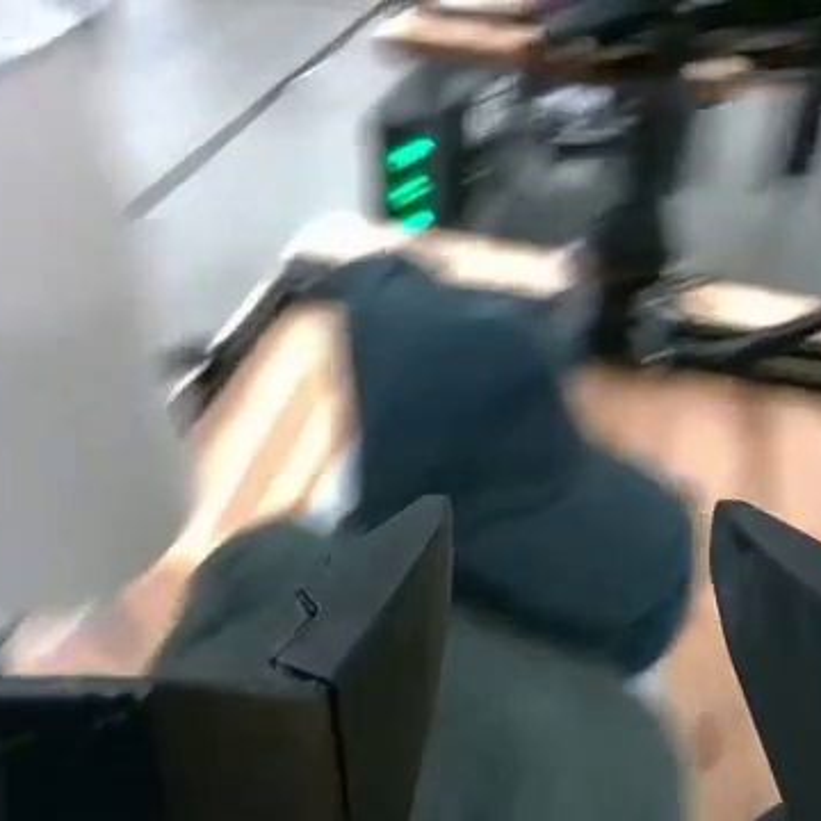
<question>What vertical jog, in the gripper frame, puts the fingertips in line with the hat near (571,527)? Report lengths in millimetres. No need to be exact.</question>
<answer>down: 123</answer>
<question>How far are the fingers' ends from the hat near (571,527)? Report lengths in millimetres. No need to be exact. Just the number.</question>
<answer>265</answer>
